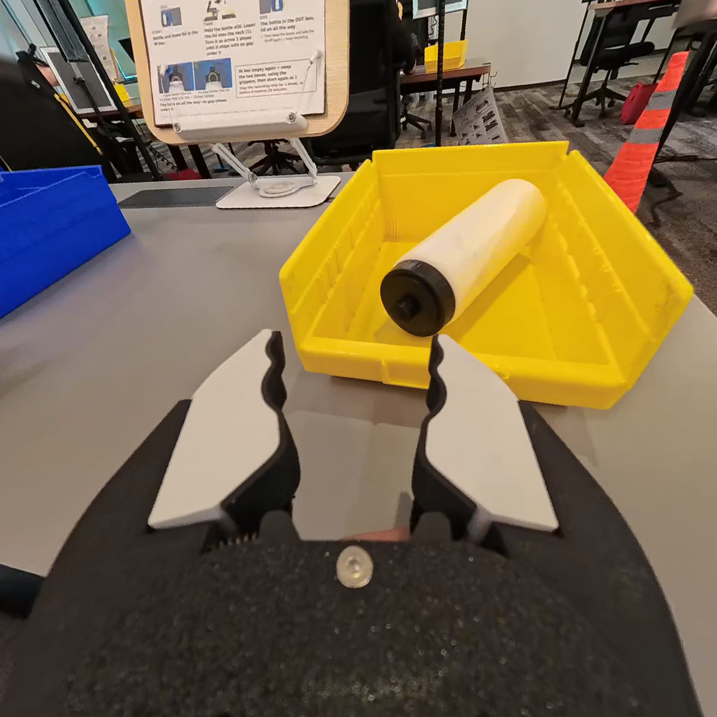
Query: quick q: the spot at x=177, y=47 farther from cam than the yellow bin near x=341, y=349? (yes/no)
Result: yes
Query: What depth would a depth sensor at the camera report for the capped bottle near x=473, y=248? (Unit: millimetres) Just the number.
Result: 250
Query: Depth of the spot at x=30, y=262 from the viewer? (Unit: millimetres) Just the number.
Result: 404
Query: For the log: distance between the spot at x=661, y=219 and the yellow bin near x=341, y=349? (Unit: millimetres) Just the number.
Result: 2403
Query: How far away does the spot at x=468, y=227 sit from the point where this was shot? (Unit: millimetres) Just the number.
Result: 263
